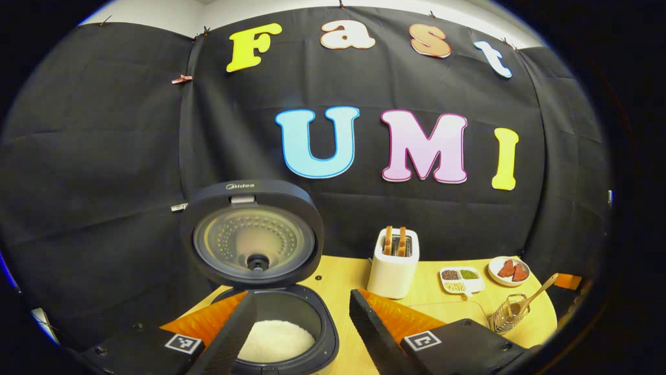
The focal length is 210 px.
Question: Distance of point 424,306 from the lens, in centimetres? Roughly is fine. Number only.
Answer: 47

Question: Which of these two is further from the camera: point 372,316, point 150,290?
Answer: point 150,290

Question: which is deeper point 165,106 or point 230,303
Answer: point 165,106

